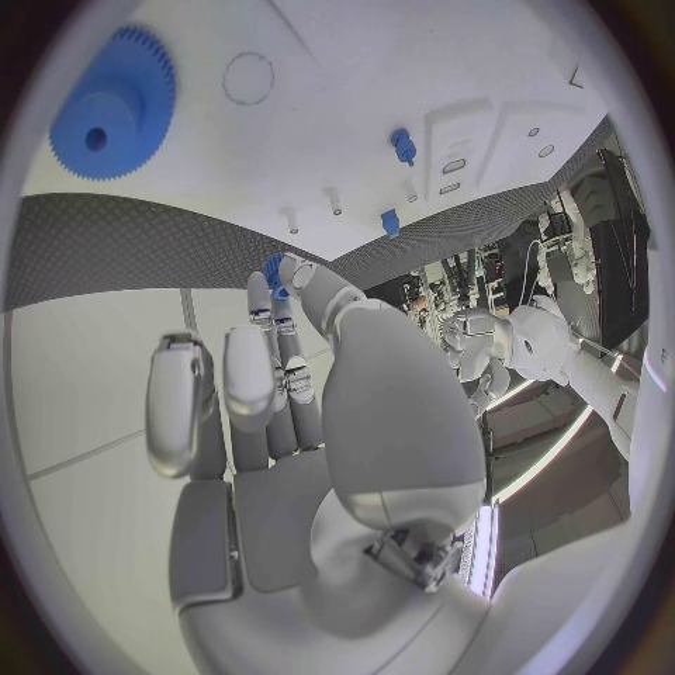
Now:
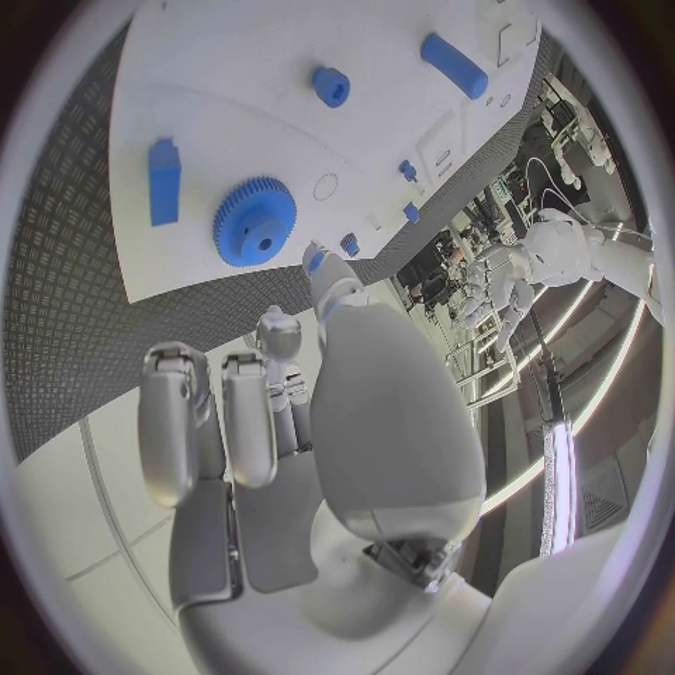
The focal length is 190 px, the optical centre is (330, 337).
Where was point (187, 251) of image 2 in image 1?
out of view
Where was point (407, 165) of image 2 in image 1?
[404, 137]
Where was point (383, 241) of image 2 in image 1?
[344, 244]
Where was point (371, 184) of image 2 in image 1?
[341, 131]
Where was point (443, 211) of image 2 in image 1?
[424, 249]
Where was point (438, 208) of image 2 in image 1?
[420, 241]
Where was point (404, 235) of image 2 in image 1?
[373, 252]
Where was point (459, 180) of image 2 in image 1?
[454, 221]
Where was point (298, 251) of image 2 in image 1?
[200, 191]
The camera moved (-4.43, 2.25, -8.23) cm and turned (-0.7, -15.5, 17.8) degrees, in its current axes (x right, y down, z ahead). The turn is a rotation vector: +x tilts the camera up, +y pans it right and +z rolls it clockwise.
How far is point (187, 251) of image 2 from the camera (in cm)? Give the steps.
In image 1: out of view, so can't triangulate
Depth by eye: about 10.0 cm
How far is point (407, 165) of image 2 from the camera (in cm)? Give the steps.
In image 1: (404, 137)
Lens distortion: too large to triangulate
Depth by eye: about 16.4 cm
